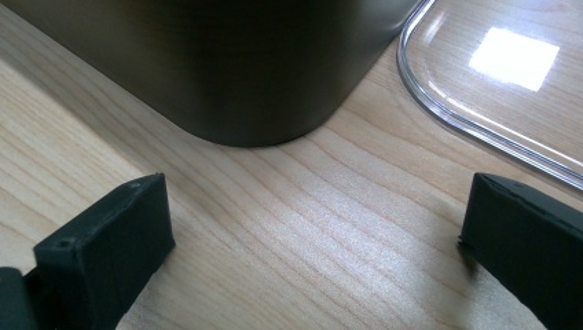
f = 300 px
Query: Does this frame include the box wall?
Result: yes
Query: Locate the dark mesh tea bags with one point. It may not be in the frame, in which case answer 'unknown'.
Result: unknown
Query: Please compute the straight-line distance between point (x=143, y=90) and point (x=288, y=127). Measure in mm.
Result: 52 mm
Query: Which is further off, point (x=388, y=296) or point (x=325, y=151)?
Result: point (x=325, y=151)
